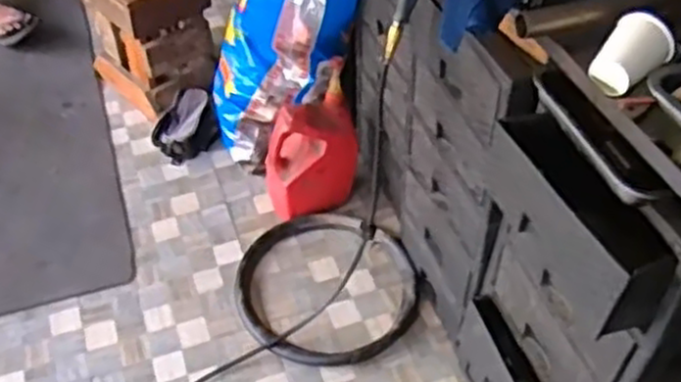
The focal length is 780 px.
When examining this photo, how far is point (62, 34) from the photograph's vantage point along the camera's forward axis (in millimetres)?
2363

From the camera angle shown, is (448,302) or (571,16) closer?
(571,16)

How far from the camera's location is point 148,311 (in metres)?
1.715

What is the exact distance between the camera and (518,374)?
4.427ft

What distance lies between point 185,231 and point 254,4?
0.563 m

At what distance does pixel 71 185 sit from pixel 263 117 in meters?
0.504

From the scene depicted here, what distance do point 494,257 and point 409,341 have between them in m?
0.416

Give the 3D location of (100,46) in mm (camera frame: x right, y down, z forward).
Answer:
(-676, -407, 2188)

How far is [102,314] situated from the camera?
1.710m

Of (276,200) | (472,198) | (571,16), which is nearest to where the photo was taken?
(571,16)

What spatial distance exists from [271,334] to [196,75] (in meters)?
0.808

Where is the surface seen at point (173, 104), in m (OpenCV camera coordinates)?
(-0.439, -0.228, 2.051)

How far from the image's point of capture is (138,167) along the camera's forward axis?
6.572 ft

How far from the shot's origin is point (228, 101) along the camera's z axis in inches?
77.45

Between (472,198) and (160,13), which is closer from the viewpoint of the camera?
(472,198)

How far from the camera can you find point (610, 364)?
1094 millimetres

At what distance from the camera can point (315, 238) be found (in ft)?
6.096

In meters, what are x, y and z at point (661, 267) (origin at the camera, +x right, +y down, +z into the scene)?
(0.377, 0.090, 0.930)

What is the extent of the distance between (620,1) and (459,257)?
0.622 m

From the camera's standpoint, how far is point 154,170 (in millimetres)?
2000

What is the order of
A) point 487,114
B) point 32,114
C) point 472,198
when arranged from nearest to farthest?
point 487,114
point 472,198
point 32,114

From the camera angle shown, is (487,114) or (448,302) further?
(448,302)

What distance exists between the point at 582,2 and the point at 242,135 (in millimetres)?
1117
